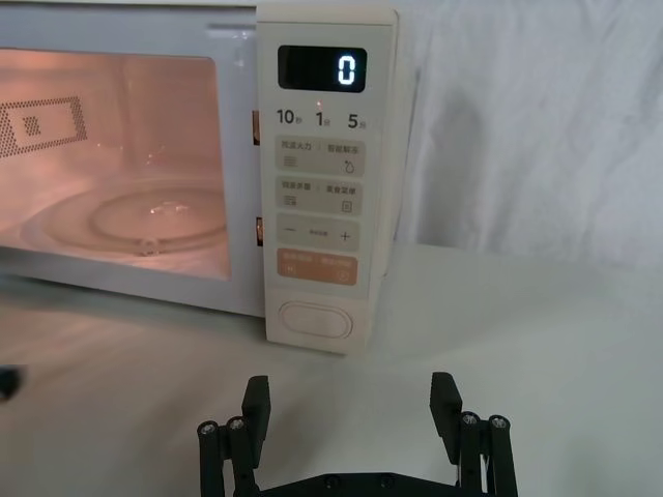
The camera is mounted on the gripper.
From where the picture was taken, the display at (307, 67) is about 23.8 cm away.
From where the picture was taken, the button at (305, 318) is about 31.6 cm away.
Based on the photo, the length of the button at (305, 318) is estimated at 5.6 cm.
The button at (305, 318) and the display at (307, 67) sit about 17.7 cm from each other.
